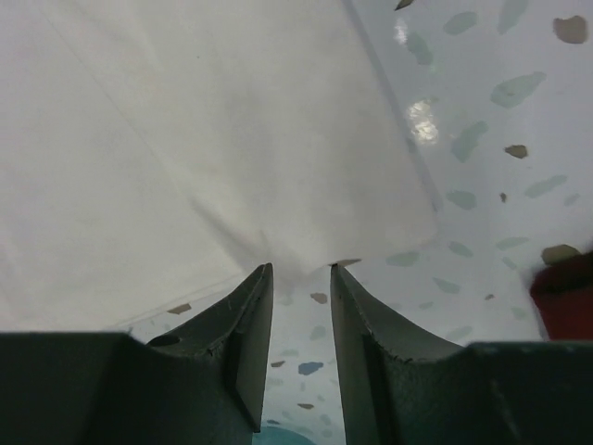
Relative to the camera, the point at x=277, y=271 sits at a depth of 0.217 m.
The distance of the point at x=257, y=249 from the point at x=325, y=369 is about 0.113 m.
The photo places the point at x=400, y=405 at a depth of 0.054 m.
The estimated depth of the point at x=325, y=369 from the camera is 0.263 m.
The point at x=257, y=249 sits deeper in the scene than the point at x=331, y=141, by 0.038 m.
Relative to the camera, the point at x=353, y=31 sits at a depth of 0.144 m.
The distance between the lens and the point at x=465, y=99 is 0.153 m.
